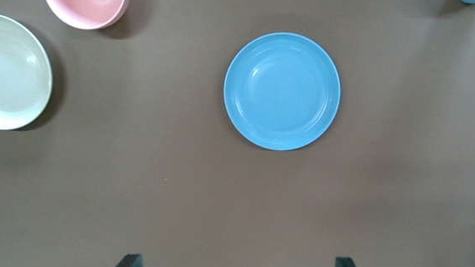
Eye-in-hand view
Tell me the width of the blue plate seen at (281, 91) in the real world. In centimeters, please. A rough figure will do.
20 cm.
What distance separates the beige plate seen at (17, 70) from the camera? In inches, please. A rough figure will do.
23 in.
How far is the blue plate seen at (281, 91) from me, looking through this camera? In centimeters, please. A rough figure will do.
58 cm.
